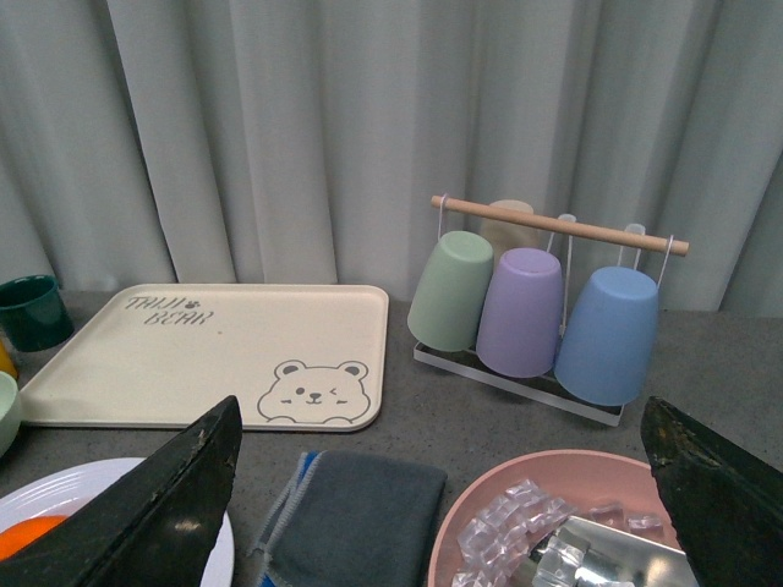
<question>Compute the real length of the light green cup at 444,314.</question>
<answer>12.0 centimeters</answer>
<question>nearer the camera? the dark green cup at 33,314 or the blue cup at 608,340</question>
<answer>the blue cup</answer>
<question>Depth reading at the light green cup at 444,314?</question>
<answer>47.9 centimeters</answer>
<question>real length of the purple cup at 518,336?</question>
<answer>12.1 centimeters</answer>
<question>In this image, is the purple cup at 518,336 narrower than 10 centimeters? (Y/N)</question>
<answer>Y</answer>
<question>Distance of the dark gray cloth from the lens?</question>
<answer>37.1 centimeters</answer>
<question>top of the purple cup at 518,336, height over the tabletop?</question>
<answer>16.4 centimeters</answer>
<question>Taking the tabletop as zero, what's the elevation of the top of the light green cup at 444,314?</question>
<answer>16.4 centimeters</answer>
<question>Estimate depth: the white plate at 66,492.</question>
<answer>39.7 centimeters</answer>
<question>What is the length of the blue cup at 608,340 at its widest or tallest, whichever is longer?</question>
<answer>12.1 centimeters</answer>
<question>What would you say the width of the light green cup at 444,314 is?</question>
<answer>6.7 centimeters</answer>
